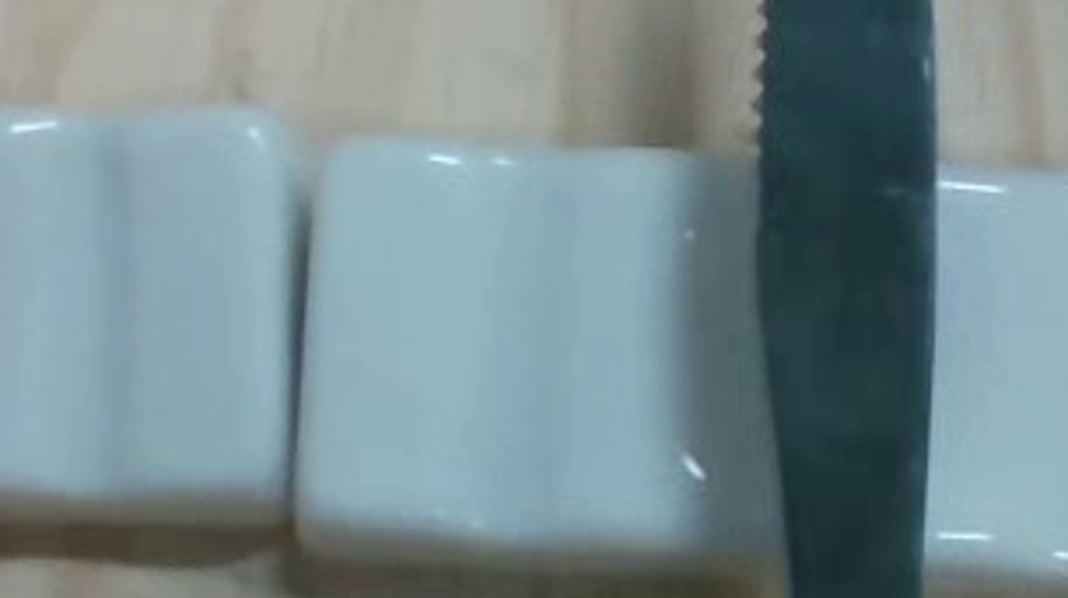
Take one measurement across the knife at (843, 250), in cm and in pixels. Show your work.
True size ~ 1.5 cm
Edge pixels: (758, 250), (933, 250)
Size in the image = 933 - 758 = 175 px
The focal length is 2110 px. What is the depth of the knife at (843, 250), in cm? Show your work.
Depth = focal length * true size / size in the image = 2110 * 1.5 / 175 = 18.1 cm
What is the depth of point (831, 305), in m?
0.183
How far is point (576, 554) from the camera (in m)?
0.232
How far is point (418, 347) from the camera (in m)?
0.232
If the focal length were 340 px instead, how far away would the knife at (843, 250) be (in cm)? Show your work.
Depth = focal length * true size / size in the image = 340 * 1.5 / 175 = 2.9 cm
